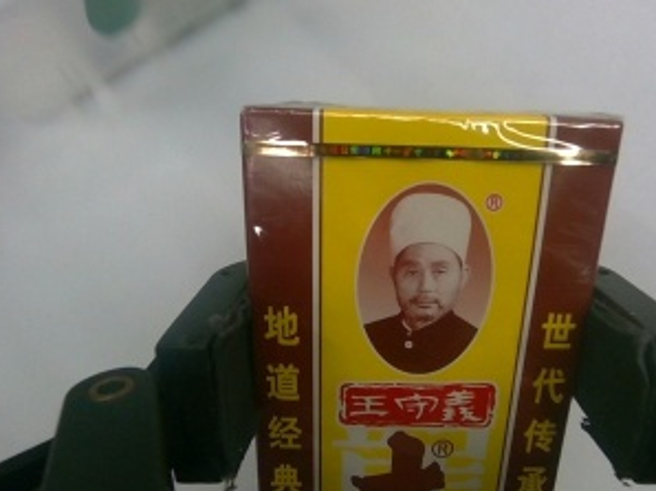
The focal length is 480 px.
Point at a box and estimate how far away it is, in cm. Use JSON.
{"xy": [423, 214], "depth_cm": 7.6}
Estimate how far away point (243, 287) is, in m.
0.085
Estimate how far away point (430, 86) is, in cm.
19.3
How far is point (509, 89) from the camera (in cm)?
19.3
